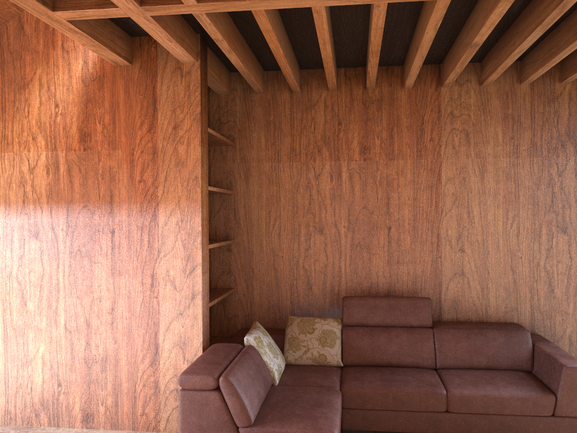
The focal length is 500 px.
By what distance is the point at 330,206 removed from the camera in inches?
150

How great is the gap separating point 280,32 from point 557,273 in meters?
2.59

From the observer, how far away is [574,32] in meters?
2.75

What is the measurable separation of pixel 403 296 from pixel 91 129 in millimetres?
2386

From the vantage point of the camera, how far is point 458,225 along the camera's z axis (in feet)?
12.2

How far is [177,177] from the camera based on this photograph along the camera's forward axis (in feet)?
10.1

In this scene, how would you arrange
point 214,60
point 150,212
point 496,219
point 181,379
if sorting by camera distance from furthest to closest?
point 496,219
point 214,60
point 150,212
point 181,379

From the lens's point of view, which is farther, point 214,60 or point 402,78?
point 402,78

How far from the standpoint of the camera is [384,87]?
3.77m

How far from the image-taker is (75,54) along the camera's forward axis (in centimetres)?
316

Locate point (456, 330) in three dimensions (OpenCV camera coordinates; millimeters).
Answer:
(1104, 766, 3459)

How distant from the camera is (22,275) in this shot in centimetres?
321

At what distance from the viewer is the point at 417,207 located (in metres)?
3.75

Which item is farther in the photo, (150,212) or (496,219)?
(496,219)

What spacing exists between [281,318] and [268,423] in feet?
4.58

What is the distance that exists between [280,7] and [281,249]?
6.56 feet

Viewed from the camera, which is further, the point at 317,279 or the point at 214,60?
the point at 317,279

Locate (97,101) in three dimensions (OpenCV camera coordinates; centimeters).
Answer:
(-125, -74, 315)

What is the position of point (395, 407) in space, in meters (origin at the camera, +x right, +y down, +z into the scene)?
(0.59, 1.13, 2.99)

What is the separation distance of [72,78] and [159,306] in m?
1.55

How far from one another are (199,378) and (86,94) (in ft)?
6.26

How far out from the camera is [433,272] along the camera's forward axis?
3.74m

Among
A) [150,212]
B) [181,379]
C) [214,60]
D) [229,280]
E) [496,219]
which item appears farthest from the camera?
[229,280]
